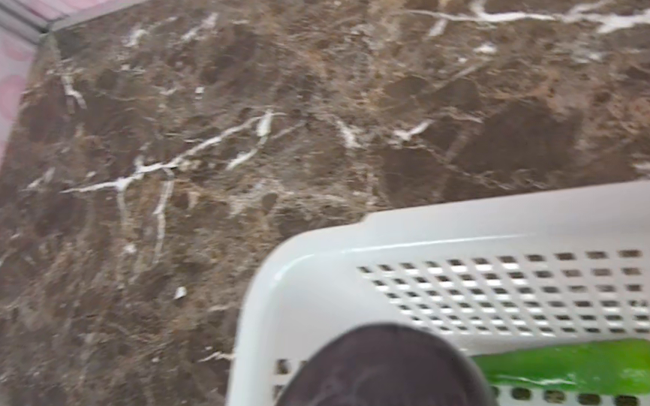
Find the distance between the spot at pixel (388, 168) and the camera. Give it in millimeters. The spot at pixel (388, 168) sits about 335mm away.
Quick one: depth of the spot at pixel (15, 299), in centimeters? 55.4cm.
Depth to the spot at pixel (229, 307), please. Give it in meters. The spot at pixel (229, 307) sits about 0.384m away.
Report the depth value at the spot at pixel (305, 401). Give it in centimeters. Approximately 6.7cm.
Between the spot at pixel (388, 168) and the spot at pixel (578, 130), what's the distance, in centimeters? Estimated: 12.0cm.
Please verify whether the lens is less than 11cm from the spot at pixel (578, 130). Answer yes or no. no
